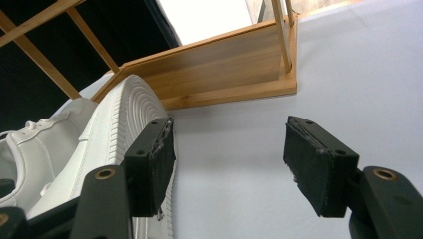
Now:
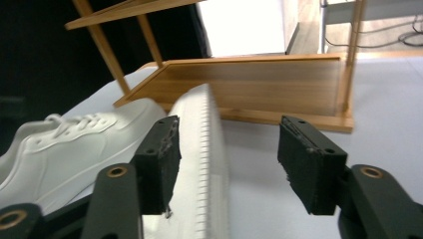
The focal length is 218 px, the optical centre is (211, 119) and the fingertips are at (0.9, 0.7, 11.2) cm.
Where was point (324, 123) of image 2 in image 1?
[269, 89]
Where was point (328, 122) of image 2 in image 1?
[273, 87]
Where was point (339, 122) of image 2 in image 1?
[283, 85]
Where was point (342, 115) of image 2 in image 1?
[286, 76]
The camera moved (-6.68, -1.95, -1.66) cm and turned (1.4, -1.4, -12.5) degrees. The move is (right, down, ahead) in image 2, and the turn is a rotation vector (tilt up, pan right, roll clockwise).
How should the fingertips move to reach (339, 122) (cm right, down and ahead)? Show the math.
Same point in image 1: (283, 85)
Lens distortion: small
Without the rotation = (283, 85) rotated by (-1.4, 1.4, 12.5) degrees = (294, 107)
Shift in x = 294 − 339 = -45 px
Pixels from centre = 294 − 211 = 83 px
Depth = (focal length × move right − pixels from centre × move ahead) ÷ shift = (218 × (-6.68) − 83 × (-1.66)) ÷ (-45) = (-1456.24 − (-137.78)) ÷ (-45) = -1318.46 ÷ (-45) = 29.3 cm
Right of the camera ≈ 17.5 cm
Down from the camera ≈ 0.5 cm
Offset = (right, down, depth) − fingertips = (17.5, 0.5, 29.3) − (0.9, 0.7, 11.2) = (16.6, -0.2, 18.1) cm
Between the fingers? no
